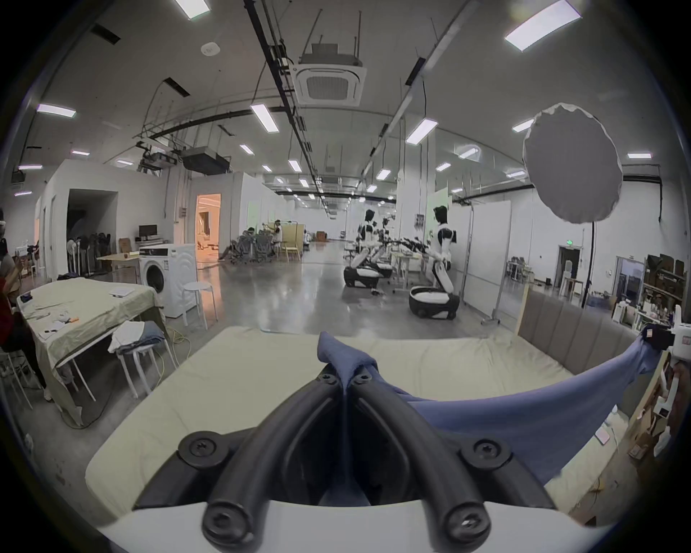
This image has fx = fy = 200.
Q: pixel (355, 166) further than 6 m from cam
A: Yes
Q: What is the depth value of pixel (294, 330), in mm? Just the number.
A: 2201
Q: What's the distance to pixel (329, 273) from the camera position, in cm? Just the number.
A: 558.9
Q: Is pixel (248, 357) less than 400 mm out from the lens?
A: No
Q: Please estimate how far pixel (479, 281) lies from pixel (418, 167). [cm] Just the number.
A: 450.5
